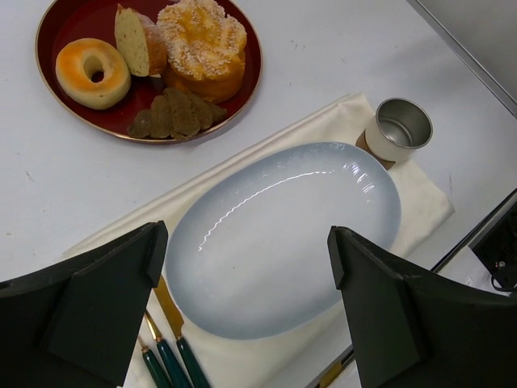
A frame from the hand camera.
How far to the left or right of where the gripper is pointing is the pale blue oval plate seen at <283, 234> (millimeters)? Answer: 36 to the right
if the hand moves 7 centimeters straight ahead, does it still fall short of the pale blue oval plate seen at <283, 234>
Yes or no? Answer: Yes
